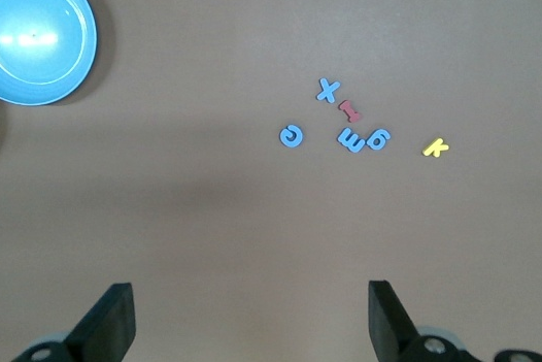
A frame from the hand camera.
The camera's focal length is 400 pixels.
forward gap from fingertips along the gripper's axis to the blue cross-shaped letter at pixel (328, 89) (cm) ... 42.4
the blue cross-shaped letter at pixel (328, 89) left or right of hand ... right
